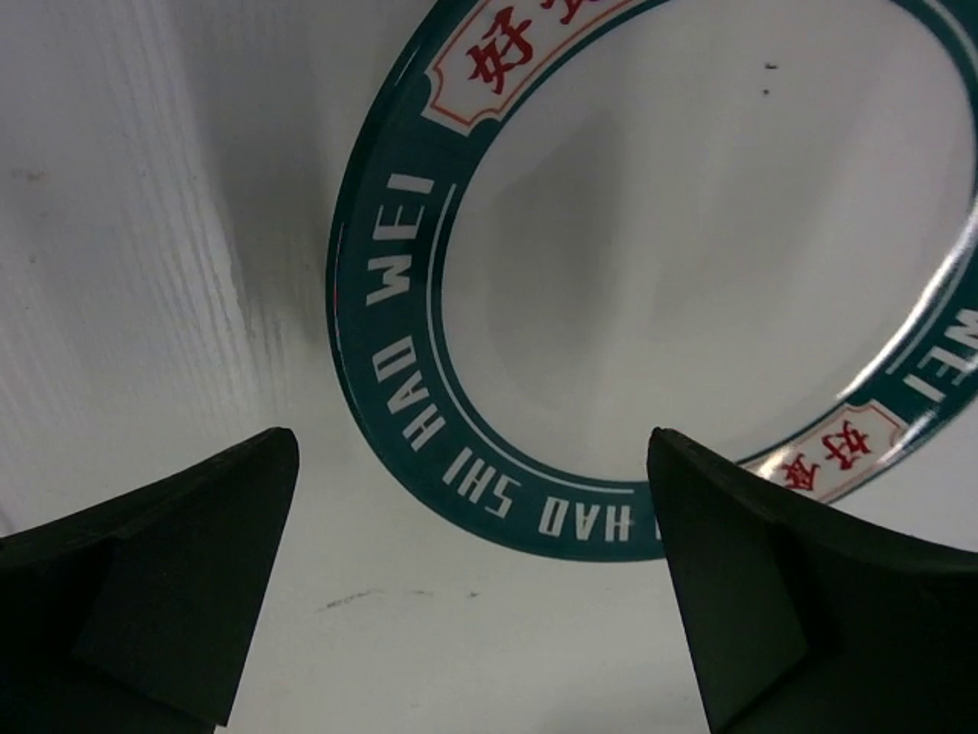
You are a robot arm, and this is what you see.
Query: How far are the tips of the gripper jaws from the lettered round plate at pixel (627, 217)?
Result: 6.8 cm away.
